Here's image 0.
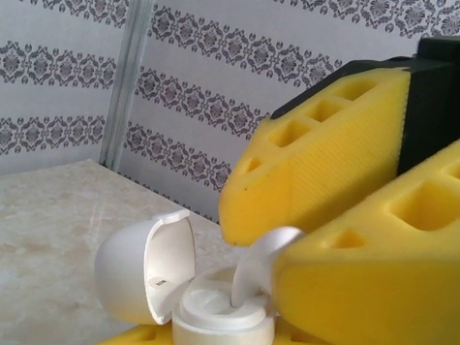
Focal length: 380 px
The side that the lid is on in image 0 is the left.
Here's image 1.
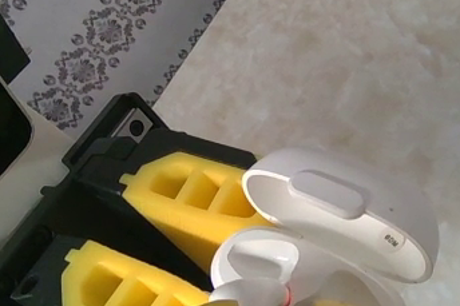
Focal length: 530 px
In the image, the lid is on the right.
